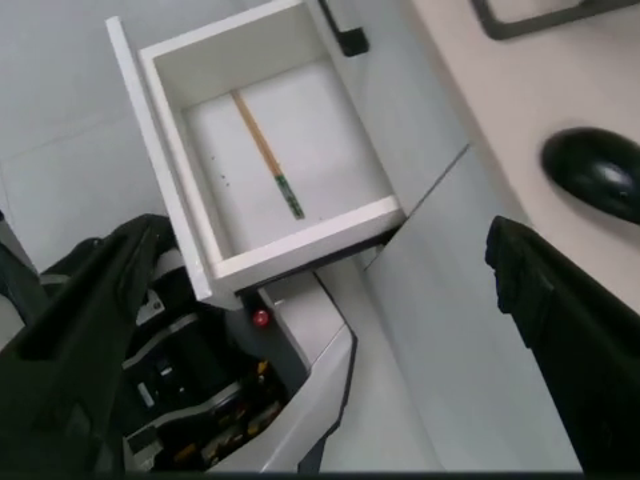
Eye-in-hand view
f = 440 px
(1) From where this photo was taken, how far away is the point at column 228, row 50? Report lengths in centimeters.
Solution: 60.4
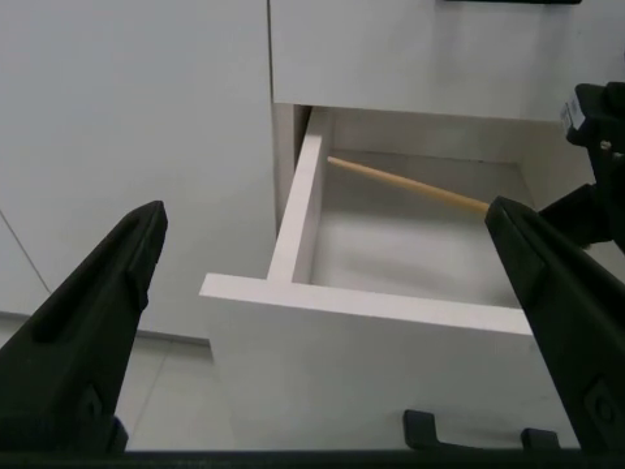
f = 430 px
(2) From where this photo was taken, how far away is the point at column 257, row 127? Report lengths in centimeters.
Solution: 43.6
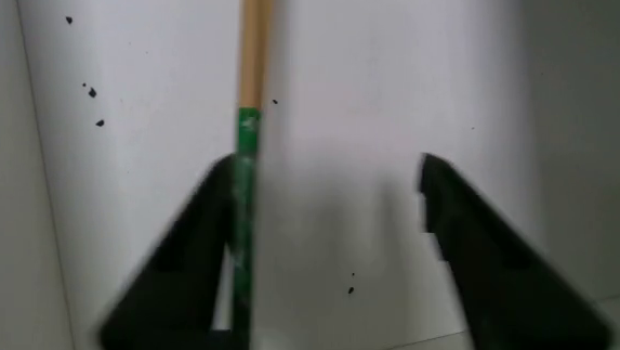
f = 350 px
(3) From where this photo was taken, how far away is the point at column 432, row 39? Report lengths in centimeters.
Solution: 19.5
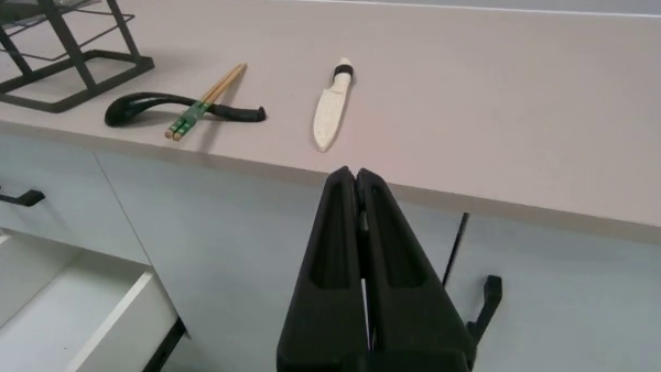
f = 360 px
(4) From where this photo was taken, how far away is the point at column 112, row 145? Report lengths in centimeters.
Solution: 35.8
